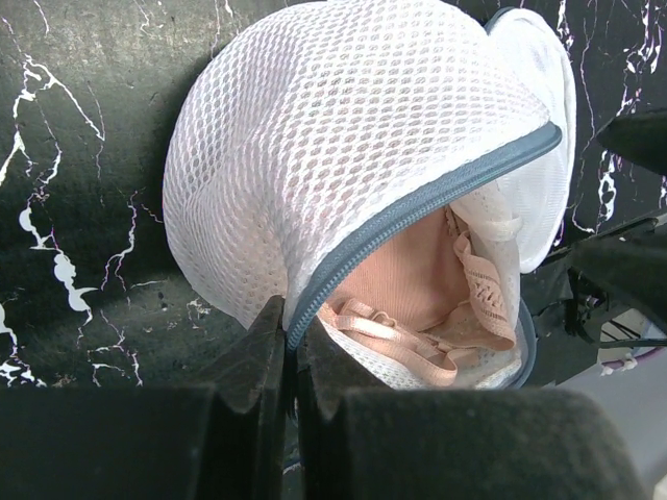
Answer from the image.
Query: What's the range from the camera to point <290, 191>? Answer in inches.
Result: 4.6 in
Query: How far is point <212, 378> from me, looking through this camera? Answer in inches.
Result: 3.2 in
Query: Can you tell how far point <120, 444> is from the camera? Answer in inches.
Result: 1.2 in
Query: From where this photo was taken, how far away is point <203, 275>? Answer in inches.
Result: 6.7 in
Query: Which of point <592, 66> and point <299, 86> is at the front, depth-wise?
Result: point <299, 86>
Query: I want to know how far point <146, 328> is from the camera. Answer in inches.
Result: 8.6 in
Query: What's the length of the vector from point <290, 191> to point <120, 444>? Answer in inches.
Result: 3.6 in
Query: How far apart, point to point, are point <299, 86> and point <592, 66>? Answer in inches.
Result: 12.5 in
